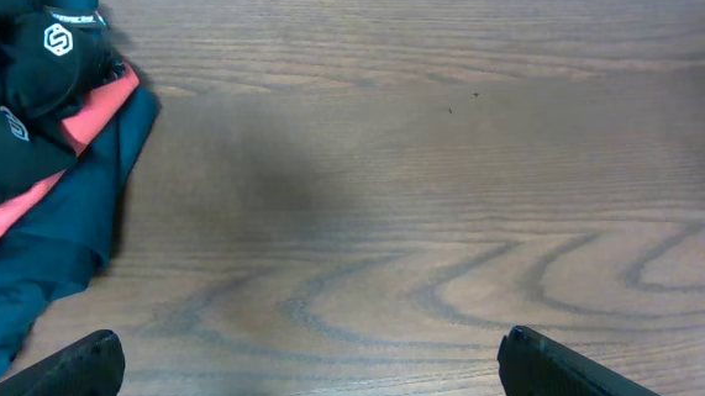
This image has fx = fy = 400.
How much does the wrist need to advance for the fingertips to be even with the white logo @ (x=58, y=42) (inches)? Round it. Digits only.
9

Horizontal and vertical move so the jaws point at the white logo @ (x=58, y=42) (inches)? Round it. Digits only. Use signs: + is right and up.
(-7, 2)

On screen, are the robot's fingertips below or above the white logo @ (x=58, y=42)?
below

